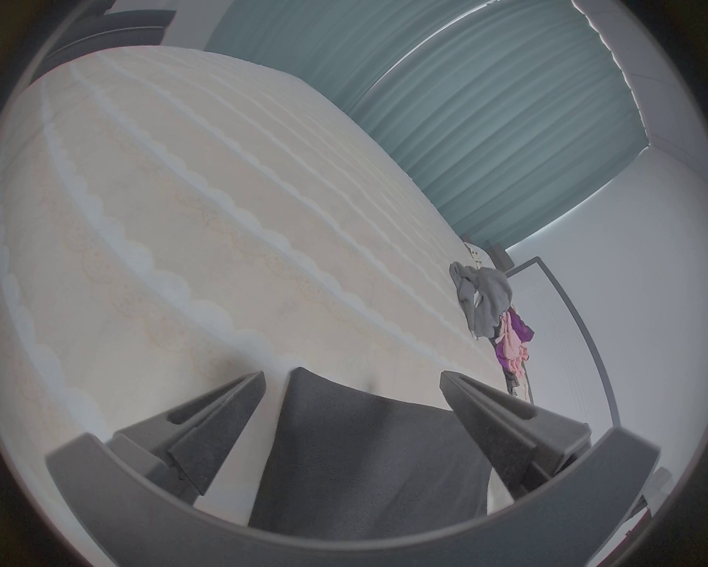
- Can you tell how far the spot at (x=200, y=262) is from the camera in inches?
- 3.8 in
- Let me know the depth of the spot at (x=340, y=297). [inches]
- 6.4 in
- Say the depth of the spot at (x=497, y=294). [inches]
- 15.5 in
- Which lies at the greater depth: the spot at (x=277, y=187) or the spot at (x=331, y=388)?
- the spot at (x=277, y=187)
